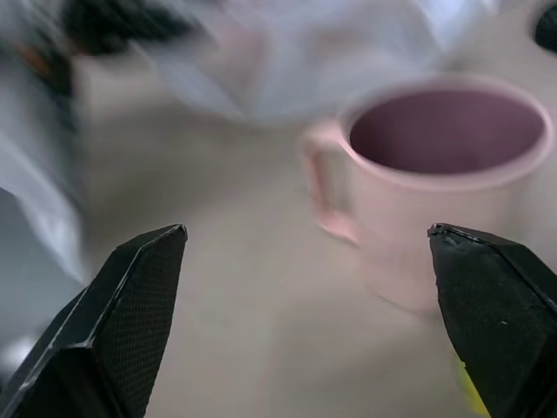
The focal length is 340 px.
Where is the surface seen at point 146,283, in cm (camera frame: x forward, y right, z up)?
(7.2, -2.7, -1.6)

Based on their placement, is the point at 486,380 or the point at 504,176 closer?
the point at 486,380

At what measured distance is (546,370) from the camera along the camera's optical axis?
0.058 metres

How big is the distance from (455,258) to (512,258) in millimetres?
16

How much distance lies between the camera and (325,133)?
0.568 ft

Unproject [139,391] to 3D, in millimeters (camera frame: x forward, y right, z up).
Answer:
(67, -26, -36)

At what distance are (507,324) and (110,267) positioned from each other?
0.080 meters

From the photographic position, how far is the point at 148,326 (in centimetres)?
7.2

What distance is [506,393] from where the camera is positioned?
0.216 feet

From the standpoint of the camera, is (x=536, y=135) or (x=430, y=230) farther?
(x=536, y=135)

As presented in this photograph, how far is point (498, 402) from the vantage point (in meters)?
0.068

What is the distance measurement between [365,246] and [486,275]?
110 mm

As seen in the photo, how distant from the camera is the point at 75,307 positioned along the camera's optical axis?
0.061 meters

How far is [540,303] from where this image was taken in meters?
0.061

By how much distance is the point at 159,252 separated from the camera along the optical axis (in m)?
0.081

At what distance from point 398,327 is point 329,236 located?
0.073m

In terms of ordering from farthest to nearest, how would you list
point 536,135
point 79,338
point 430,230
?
point 536,135 → point 430,230 → point 79,338

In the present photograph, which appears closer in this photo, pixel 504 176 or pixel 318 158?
pixel 504 176

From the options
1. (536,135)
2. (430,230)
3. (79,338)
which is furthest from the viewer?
(536,135)

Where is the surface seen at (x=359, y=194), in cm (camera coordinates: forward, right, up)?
(15.6, 3.9, 0.6)

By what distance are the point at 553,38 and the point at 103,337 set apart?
0.450 m

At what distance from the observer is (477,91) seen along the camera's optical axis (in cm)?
16.3

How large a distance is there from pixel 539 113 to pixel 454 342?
117mm
